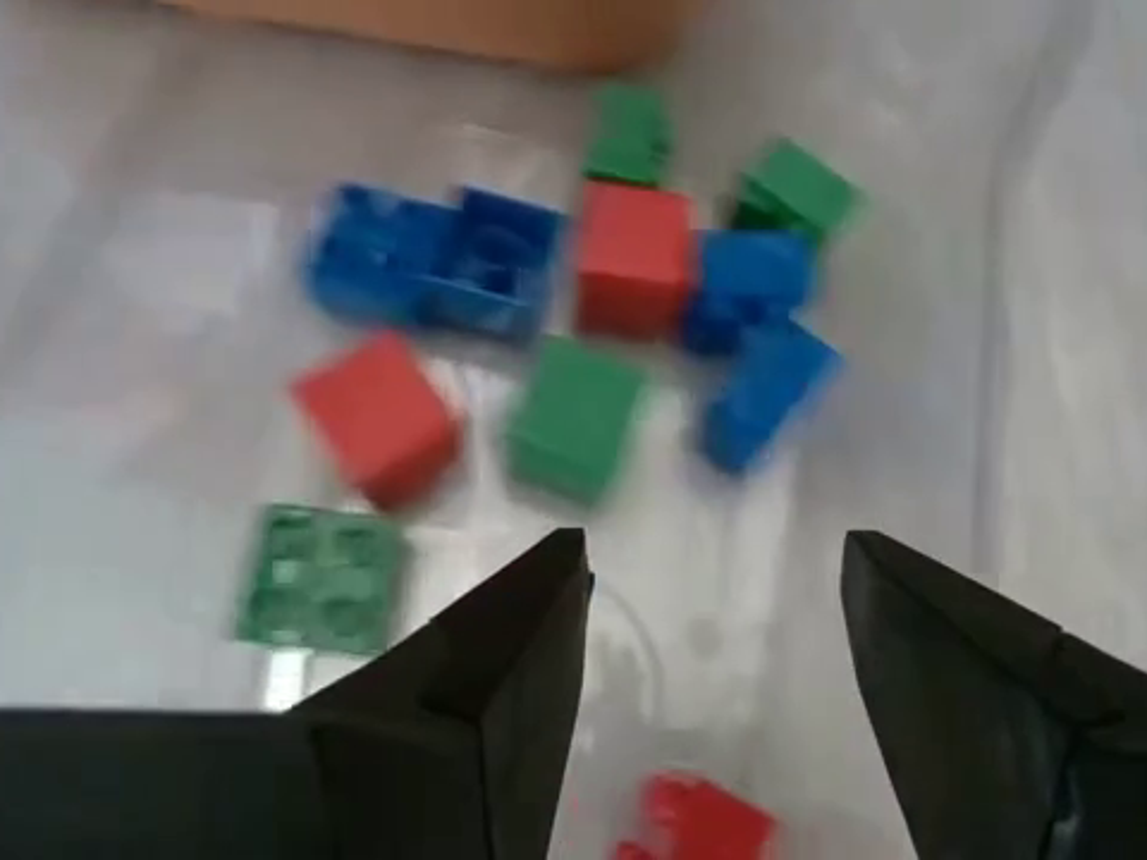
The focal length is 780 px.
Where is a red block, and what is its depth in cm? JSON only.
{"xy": [684, 822], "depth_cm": 17.4}
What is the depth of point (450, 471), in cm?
21.2
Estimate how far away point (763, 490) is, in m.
0.227
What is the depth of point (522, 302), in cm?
21.2
